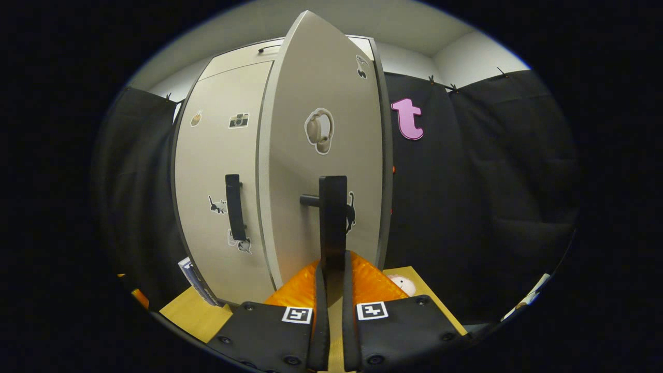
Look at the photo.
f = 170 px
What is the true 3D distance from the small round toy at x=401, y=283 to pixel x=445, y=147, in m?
About 0.449 m apart.
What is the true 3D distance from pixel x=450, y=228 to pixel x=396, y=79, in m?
About 0.580 m apart.
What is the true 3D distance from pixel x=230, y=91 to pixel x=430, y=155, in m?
About 0.499 m apart.
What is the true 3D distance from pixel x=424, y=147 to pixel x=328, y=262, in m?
About 0.454 m apart.
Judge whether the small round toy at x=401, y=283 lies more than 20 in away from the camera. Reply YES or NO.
NO
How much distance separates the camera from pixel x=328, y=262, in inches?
Somewhere near 4.3 in.
